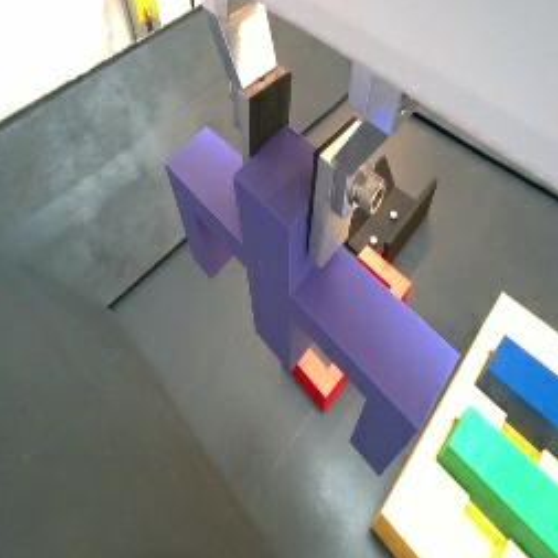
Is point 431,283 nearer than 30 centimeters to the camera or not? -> no
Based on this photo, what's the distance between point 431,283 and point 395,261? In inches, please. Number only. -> 2.0
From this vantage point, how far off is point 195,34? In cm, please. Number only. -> 49.9
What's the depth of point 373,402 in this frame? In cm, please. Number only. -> 15.3
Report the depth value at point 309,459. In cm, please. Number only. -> 35.8
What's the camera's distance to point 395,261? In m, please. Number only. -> 0.474
